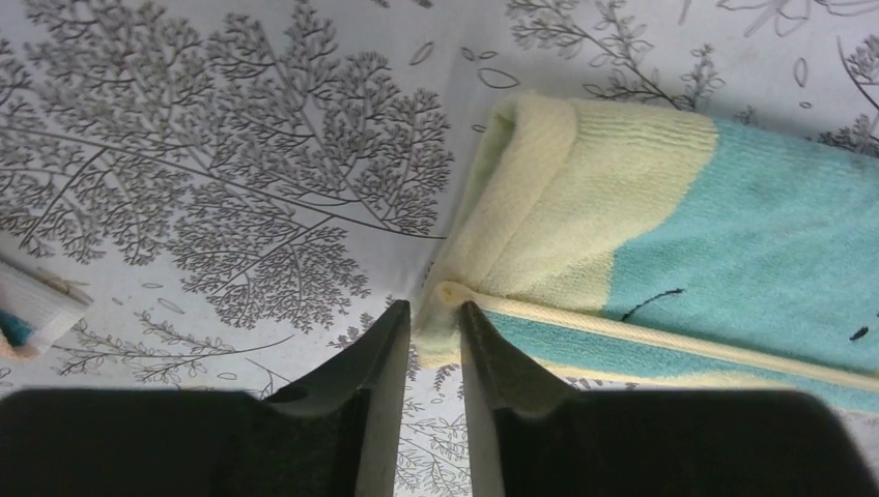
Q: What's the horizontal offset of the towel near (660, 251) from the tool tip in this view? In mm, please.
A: right by 76 mm
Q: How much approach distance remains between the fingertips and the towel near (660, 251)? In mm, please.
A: approximately 16 mm
